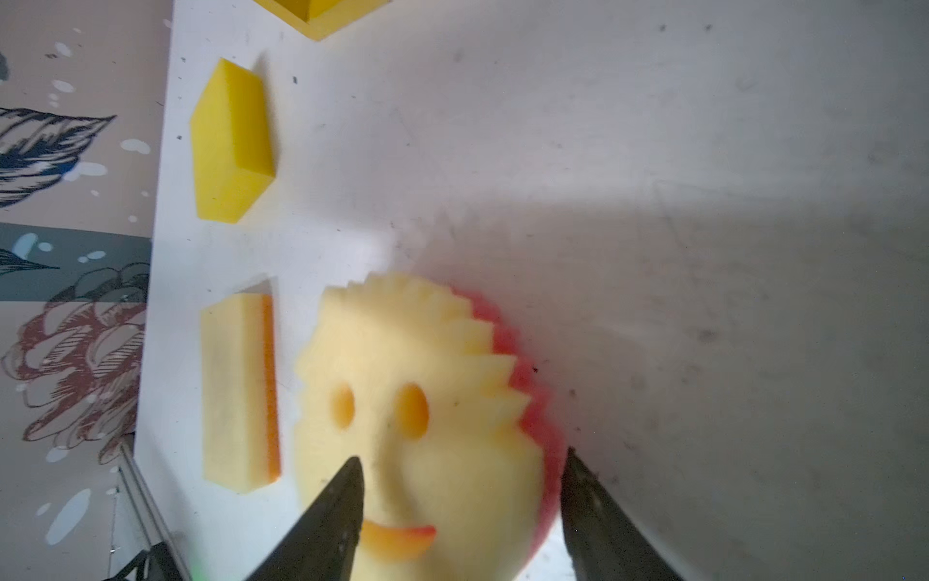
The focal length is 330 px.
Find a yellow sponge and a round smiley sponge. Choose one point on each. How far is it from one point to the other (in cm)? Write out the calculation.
Yellow sponge: at (233, 164), depth ≈ 21.2 cm
Round smiley sponge: at (424, 398), depth ≈ 10.3 cm
Offset across the image ≈ 17.4 cm
Depth offset = 21.2 - 10.3 = 10.9 cm
Straight-line distance = √(offset across the image² + depth offset²) = √(17.4² + 10.9²) = 20.5 cm
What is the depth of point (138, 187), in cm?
44.7
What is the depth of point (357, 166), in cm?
17.8
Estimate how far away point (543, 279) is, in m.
0.115
